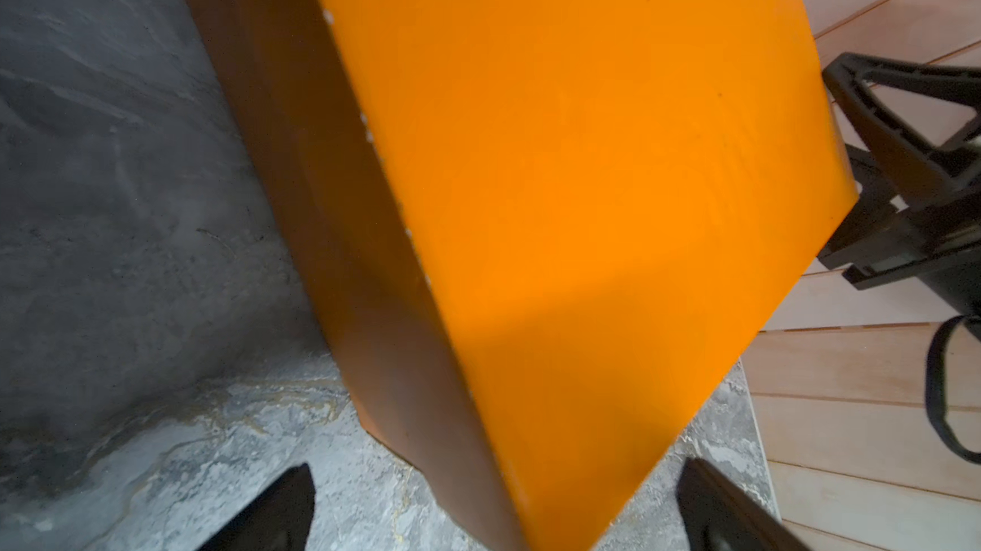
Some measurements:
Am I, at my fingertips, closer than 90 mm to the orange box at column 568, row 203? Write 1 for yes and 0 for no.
1
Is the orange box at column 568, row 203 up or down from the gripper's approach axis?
up
